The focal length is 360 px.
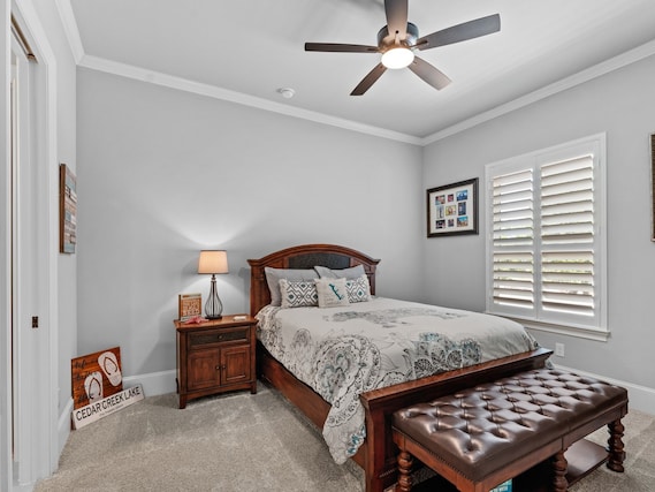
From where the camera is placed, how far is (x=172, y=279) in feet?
11.2

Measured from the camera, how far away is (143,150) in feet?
10.8

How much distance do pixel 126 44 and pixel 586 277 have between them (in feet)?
14.4

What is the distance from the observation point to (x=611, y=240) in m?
3.02

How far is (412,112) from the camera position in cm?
419

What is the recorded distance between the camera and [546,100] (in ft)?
11.6

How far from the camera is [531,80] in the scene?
337cm

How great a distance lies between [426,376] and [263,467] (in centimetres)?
110

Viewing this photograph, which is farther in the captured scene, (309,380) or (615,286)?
(615,286)

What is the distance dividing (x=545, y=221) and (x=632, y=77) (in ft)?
4.43

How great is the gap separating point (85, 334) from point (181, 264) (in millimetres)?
934

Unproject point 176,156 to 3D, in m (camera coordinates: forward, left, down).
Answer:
(3.45, 1.44, -0.86)

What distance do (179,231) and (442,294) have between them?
131 inches

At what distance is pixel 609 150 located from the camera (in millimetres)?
3045

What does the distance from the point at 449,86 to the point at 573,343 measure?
2.77 metres

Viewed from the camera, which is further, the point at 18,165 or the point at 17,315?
the point at 18,165

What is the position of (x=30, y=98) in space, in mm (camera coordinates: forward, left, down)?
(2053, 1667, -828)

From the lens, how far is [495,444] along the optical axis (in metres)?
1.46

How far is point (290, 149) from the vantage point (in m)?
4.09

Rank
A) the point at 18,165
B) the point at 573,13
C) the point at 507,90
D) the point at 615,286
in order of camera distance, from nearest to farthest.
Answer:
the point at 18,165
the point at 573,13
the point at 615,286
the point at 507,90

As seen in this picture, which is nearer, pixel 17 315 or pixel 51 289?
pixel 17 315

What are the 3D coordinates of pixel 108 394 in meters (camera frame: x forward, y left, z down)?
(3.00, 1.80, 1.22)

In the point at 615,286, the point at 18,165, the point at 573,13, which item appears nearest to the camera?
the point at 18,165
